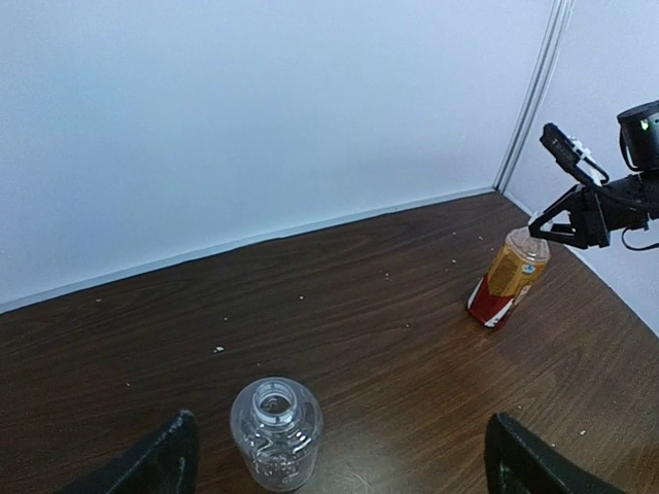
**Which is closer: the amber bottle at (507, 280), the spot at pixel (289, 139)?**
In the comparison between the amber bottle at (507, 280) and the spot at pixel (289, 139), the closer to the camera is the amber bottle at (507, 280).

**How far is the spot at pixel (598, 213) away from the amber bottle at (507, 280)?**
The spot at pixel (598, 213) and the amber bottle at (507, 280) are 165 mm apart.

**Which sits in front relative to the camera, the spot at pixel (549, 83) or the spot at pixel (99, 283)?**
Looking at the spot at pixel (549, 83) and the spot at pixel (99, 283), the camera sits closer to the spot at pixel (99, 283).

